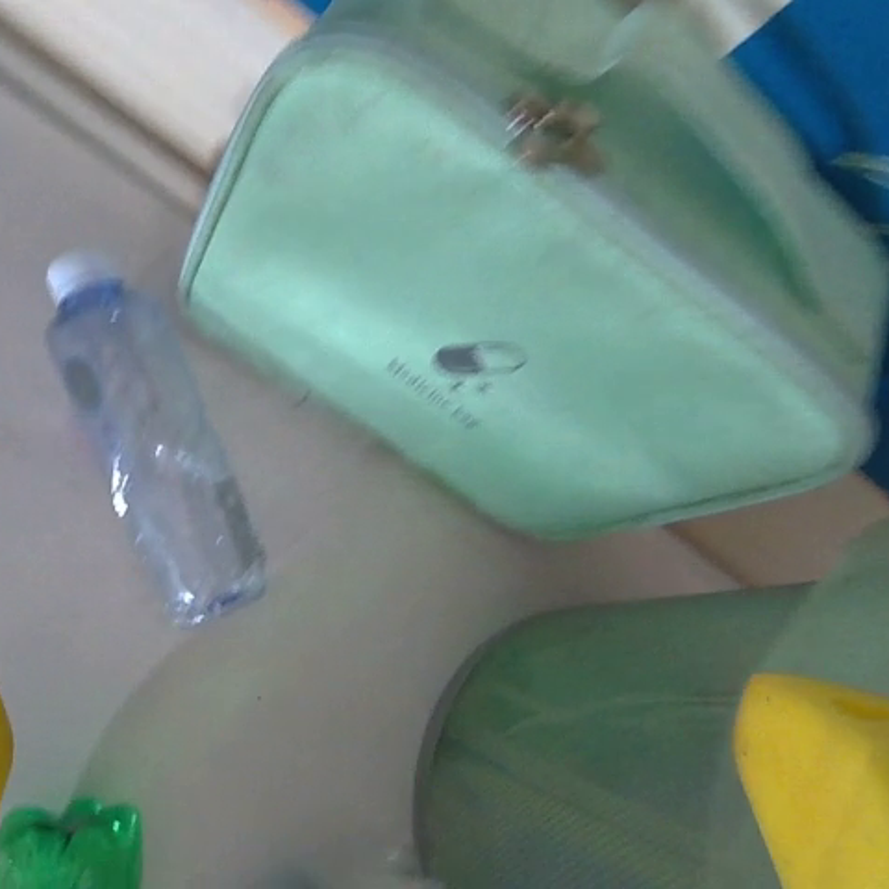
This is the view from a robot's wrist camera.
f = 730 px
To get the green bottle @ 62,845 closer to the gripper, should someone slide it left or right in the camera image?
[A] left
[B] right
B

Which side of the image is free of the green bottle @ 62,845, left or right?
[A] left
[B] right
B

